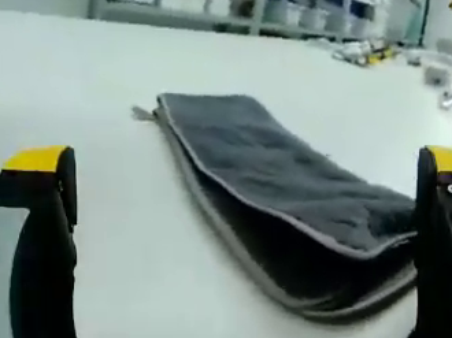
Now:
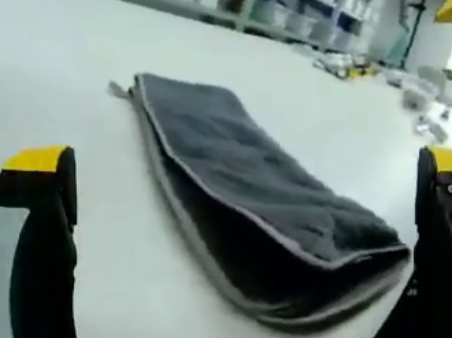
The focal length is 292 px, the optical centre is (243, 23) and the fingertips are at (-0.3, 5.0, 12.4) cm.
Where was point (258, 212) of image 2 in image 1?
[291, 212]
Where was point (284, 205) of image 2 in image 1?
[316, 202]
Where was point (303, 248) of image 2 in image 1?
[338, 241]
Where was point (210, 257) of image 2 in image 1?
[253, 263]
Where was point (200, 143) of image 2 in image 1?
[228, 152]
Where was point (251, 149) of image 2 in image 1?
[277, 151]
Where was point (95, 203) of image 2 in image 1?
[135, 225]
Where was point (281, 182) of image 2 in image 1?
[312, 180]
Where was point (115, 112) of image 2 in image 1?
[142, 136]
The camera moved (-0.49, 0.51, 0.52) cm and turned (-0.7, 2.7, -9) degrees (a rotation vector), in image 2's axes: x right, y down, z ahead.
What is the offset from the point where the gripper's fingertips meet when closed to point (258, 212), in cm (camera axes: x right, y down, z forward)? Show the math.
Same point in image 1: (291, 212)
Lens distortion: too large to triangulate
Estimated depth: about 16.1 cm
Right of the camera: about 1.0 cm
Down from the camera: about 12.4 cm
From the fingertips = (right, down, depth) - fingertips = (1.0, 12.4, 16.1) - (-0.3, 5.0, 12.4) = (1.3, 7.4, 3.7) cm
Between the fingers? no
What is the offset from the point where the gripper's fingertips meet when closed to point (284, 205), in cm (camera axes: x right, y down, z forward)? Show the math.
Same point in image 1: (316, 202)
Lens distortion: too large to triangulate
Estimated depth: about 17.9 cm
Right of the camera: about 2.9 cm
Down from the camera: about 13.2 cm
From the fingertips = (right, down, depth) - fingertips = (2.9, 13.2, 17.9) - (-0.3, 5.0, 12.4) = (3.2, 8.2, 5.5) cm
Between the fingers? no
